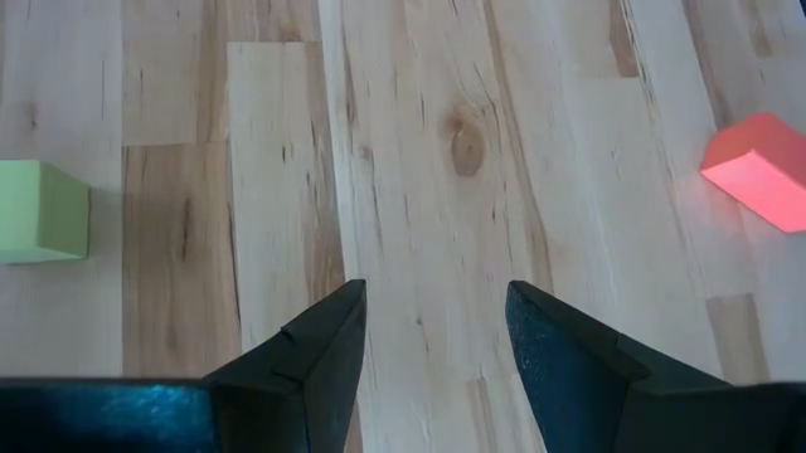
Prompt: In the camera image, which side of the light green cube at (x=37, y=210), left or right, is the one nearer the gripper?
Response: right

Prompt: If this image had been mistakenly mirrored left-to-right, on which side of the light green cube at (x=37, y=210) would the red block at (x=762, y=170) appear, left or right?
Response: left

Prompt: If the light green cube at (x=37, y=210) were perfectly sharp in this shot, would any blur on the red block at (x=762, y=170) come from it being behind the focus or in front of the focus?
Response: behind the focus

